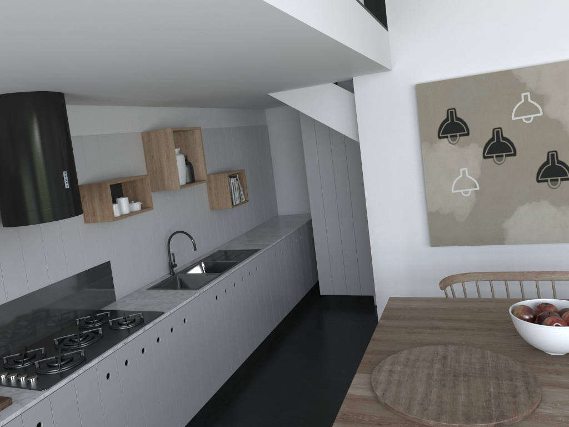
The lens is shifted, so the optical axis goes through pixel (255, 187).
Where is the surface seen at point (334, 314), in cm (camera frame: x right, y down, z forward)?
(82, 133, 514)

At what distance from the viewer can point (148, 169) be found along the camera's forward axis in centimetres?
396

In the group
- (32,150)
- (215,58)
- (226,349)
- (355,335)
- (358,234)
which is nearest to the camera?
(215,58)

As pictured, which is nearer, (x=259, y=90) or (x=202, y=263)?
(x=259, y=90)

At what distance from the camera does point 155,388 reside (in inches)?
116

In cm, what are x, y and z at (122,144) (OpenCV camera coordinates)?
(-101, -32, 372)

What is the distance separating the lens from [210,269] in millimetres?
4370

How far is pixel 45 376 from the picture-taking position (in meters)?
2.38

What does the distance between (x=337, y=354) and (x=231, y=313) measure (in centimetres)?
103

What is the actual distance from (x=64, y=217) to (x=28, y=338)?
0.80 meters

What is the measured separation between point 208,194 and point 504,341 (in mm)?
3161

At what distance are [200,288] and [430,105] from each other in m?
2.13

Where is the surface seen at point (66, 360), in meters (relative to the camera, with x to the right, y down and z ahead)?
(-0.96, 0.88, 2.50)

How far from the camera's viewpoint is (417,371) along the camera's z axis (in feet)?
6.40

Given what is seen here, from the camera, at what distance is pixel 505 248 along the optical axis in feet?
11.7

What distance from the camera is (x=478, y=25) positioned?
344 centimetres

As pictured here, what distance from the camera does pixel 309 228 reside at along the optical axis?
5843mm

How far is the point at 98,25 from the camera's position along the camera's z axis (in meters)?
1.45

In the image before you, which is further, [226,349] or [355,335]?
[355,335]

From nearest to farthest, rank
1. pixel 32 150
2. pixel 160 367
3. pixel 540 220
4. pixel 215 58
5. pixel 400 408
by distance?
pixel 400 408
pixel 215 58
pixel 32 150
pixel 160 367
pixel 540 220

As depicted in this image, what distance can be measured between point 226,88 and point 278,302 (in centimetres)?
229

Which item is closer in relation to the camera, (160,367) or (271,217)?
(160,367)

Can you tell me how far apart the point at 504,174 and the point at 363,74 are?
124 cm
